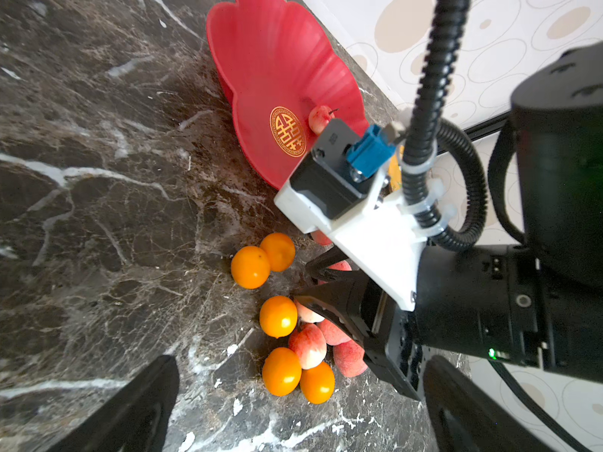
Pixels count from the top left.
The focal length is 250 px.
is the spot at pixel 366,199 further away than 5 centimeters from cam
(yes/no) Yes
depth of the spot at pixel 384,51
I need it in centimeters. 53 centimeters or so.
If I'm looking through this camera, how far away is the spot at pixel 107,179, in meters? 0.17 meters.
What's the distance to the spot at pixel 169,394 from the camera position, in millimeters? 90 millimeters from the camera.
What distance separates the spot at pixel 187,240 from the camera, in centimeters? Looks like 19 centimeters.
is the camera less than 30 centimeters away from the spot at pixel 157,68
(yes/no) Yes
